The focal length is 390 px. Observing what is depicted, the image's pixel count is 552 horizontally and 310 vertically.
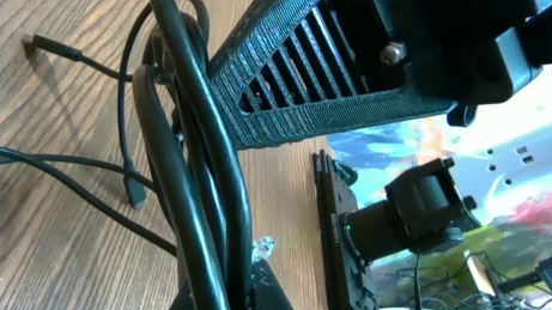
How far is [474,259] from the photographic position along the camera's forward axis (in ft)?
5.14

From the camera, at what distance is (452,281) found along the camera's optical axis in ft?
4.82

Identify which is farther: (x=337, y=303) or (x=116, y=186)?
(x=337, y=303)

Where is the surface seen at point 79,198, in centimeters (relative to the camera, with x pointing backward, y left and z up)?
(-23.8, 12.5, -2.7)

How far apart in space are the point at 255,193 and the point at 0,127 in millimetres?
255

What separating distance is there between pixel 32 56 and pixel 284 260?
0.29m

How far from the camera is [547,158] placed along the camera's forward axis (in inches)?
15.02

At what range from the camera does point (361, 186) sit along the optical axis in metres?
1.31

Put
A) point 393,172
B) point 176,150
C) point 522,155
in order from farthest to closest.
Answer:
point 393,172 > point 522,155 > point 176,150

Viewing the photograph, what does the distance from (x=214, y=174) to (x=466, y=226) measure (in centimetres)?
40.7

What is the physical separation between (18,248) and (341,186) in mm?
435

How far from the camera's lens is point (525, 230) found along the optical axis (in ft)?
4.96

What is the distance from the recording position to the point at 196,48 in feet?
0.24

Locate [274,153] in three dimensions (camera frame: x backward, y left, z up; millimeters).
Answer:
(-504, 3, 2)

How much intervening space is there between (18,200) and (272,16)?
0.604 feet

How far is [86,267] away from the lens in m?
0.22

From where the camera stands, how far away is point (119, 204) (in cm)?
26.2

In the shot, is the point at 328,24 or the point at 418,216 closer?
the point at 328,24

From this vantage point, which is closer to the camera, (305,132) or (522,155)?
(305,132)

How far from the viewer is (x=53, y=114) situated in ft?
0.81

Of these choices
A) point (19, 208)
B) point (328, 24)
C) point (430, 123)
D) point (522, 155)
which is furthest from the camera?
point (430, 123)

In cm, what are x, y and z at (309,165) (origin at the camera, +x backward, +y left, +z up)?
(-58.3, -4.8, -1.5)

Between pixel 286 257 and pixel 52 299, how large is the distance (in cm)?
25.5
